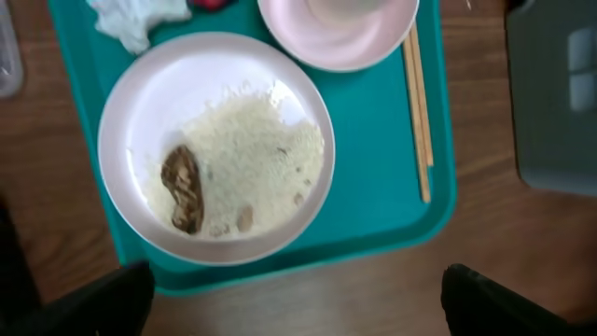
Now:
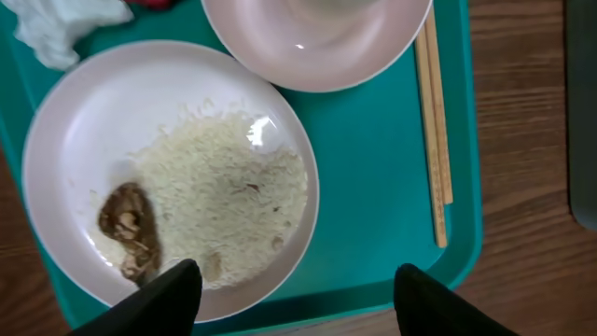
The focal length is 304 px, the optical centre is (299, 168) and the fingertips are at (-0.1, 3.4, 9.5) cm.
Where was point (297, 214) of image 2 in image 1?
[315, 174]
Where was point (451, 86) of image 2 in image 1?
[429, 75]
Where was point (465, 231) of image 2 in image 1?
[443, 190]
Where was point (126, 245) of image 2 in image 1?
[182, 194]
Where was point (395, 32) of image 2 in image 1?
[390, 32]
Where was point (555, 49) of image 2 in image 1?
[501, 52]
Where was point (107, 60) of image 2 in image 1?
[172, 47]
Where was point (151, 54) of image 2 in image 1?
[208, 43]
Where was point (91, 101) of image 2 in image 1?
[154, 80]
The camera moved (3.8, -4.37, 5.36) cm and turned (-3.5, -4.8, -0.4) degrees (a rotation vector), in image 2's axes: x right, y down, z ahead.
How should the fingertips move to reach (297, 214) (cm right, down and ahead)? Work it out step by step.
Match in image 1: (315, 174)
Lens distortion: small
With the camera's turn undone = (315, 174) rotated by (3.5, 4.8, 0.4) degrees = (341, 156)
Parallax in y = 156 − 214 = -58 px
Pixels from centre = 156 − 168 = -12 px
Depth = (focal length × move down − pixels from centre × move ahead) / parallax = (304 × (-4.37) − (-12) × 5.36) / (-58) = (-1328.48 − (-64.32)) / (-58) = -1264.16 / (-58) = 21.8 cm
Right of the camera = (x − centre x) × depth / focal length = (297 − 299) × 21.8 / 304 = -0.1 cm
Down from the camera = (y − centre y) × depth / focal length = (214 − 168) × 21.8 / 304 = 3.3 cm
Offset = (right, down, depth) − fingertips = (-0.1, 3.3, 21.8) − (-0.1, 3.4, 9.5) = (0.0, -0.1, 12.3) cm
Between the fingers? no
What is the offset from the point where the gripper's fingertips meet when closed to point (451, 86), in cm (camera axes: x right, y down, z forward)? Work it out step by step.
Match in image 1: (429, 75)
Lens distortion: small
With the camera's turn undone = (429, 75) rotated by (3.5, 4.8, 0.4) degrees = (464, 51)
Parallax in y = 51 − 86 = -35 px
Pixels from centre = 51 − 168 = -117 px
Depth = (focal length × move down − pixels from centre × move ahead) / parallax = (304 × (-4.37) − (-117) × 5.36) / (-35) = (-1328.48 − (-627.12)) / (-35) = -701.36 / (-35) = 20.0 cm
Right of the camera = (x − centre x) × depth / focal length = (451 − 299) × 20.0 / 304 = 10.0 cm
Down from the camera = (y − centre y) × depth / focal length = (86 − 168) × 20.0 / 304 = -5.4 cm
Offset = (right, down, depth) − fingertips = (10.0, -5.4, 20.0) − (-0.1, 3.4, 9.5) = (10.1, -8.8, 10.5) cm
Between the fingers? no
